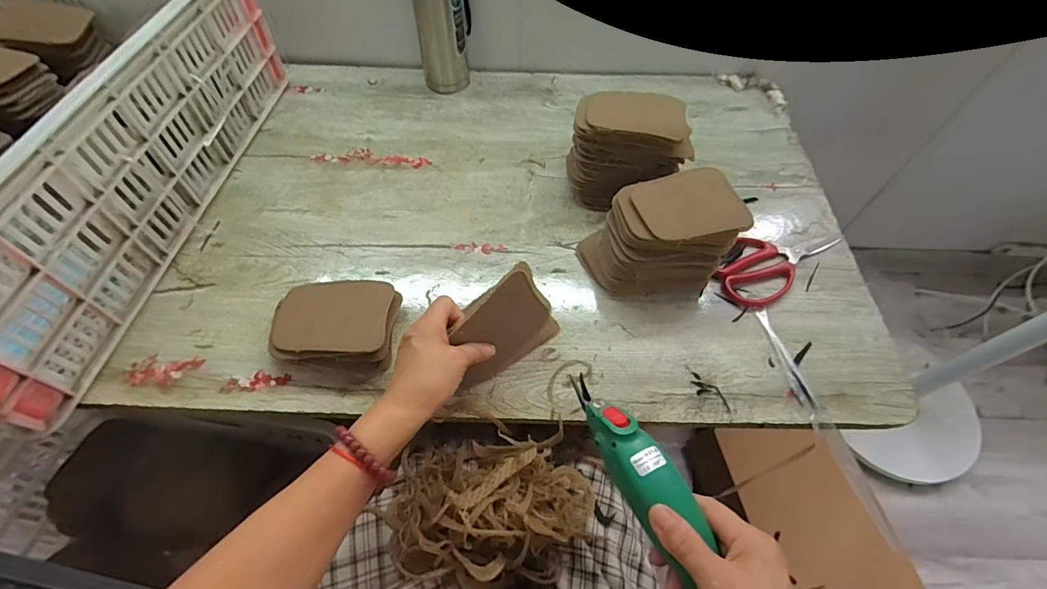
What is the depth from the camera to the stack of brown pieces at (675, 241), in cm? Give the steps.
Edges: (578, 244), (734, 243)
Real size across the view ≈ 18.0 cm
Size in the image = sqrt((734 - 578)^2 + (244 - 243)^2) = 156 px
Focal length ≈ 450 px
Depth = focal length * real size / size in the image = 450 * 18.0 / 156 = 51.9 cm
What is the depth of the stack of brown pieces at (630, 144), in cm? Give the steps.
Edges: (566, 157), (694, 157)
Real size across the view ≈ 16.8 cm
Size in the image = 694 - 566 = 128 px
Depth = focal length * real size / size in the image = 450 * 16.8 / 128 = 59.1 cm
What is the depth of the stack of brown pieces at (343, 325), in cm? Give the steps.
Edges: (270, 326), (393, 326)
Real size across the view ≈ 13.0 cm
Size in the image = 393 - 270 = 123 px
Depth = focal length * real size / size in the image = 450 * 13.0 / 123 = 47.6 cm
